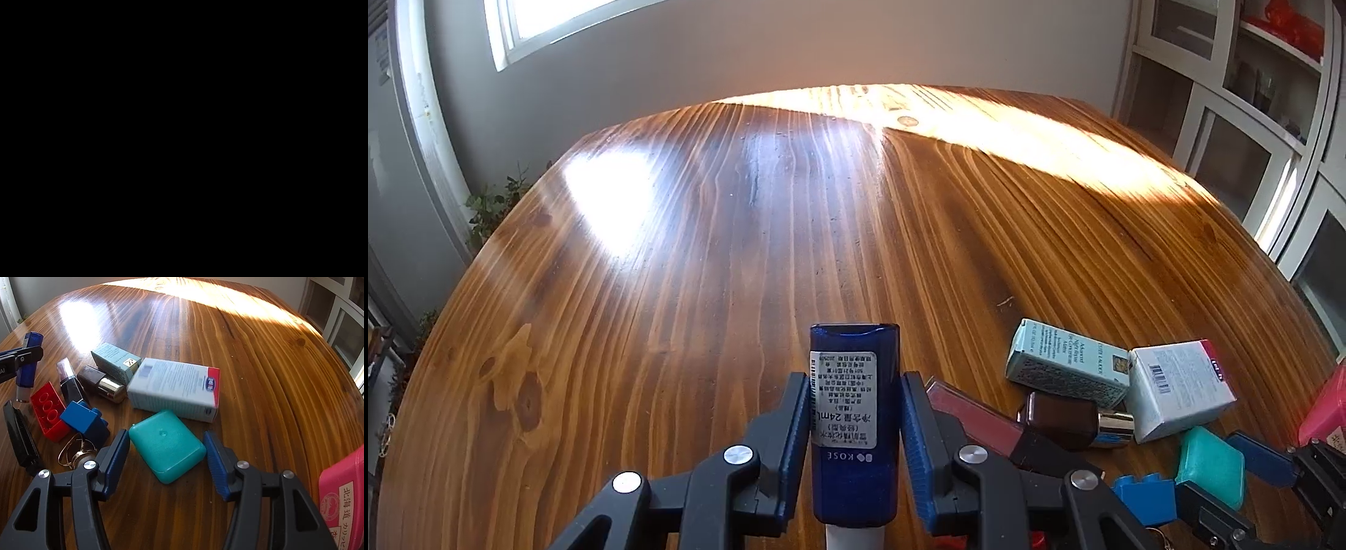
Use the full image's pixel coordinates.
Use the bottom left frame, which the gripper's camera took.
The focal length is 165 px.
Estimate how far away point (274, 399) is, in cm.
15.1
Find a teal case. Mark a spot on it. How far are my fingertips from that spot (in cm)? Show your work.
Where the fingertips would meet: at (167, 436), depth ≈ 12.9 cm
Teal case: at (168, 446), depth ≈ 10.5 cm
Forward = object depth - fingertip depth = 10.5 - 12.9 = -2.4 cm
Right of the fingertips ≈ 0.0 cm
Down from the fingertips ≈ 0.0 cm
Straight-line distance = √(forward² + right² + down²) = √((-2.4)² + 0.0² + 0.0²) = 2.4 cm
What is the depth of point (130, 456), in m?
0.12
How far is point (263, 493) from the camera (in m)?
0.06
